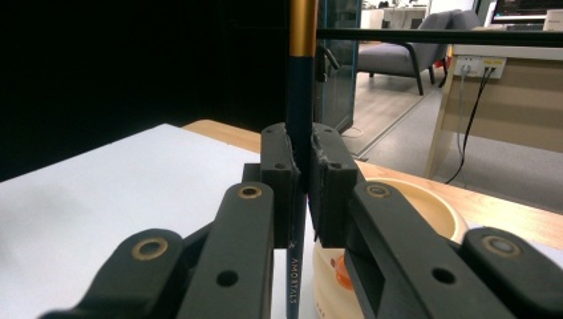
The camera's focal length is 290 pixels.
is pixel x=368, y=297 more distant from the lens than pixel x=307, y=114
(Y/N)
N
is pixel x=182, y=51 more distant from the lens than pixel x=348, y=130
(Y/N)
N
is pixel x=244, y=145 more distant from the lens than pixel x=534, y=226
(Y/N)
Y
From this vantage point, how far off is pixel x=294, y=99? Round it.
Roughly 4 in
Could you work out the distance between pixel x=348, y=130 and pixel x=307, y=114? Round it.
Roughly 88 in
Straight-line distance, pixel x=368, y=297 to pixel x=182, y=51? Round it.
Roughly 58 in
